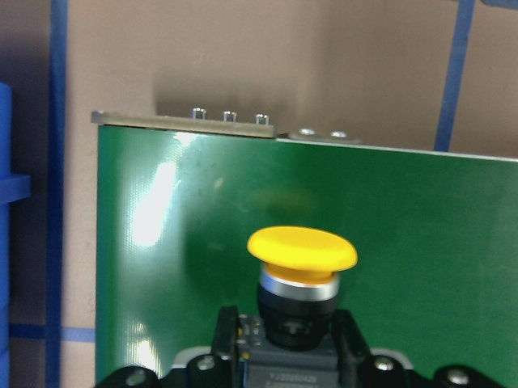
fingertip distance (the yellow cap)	46 mm
